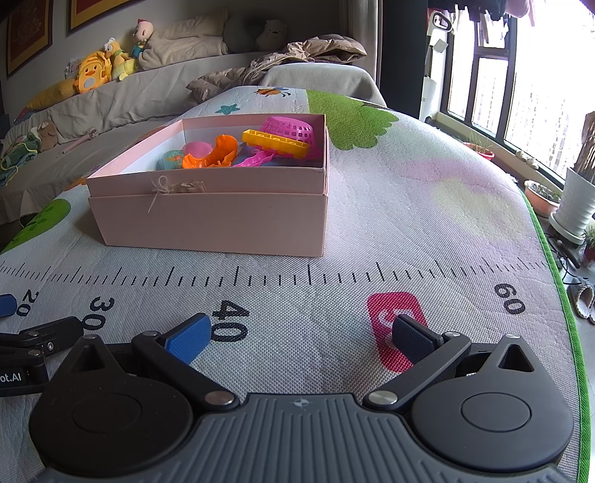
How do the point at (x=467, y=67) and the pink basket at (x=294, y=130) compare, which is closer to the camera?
The pink basket at (x=294, y=130).
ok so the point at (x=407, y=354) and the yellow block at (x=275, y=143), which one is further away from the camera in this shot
The yellow block at (x=275, y=143).
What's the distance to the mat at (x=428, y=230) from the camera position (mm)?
232 mm.
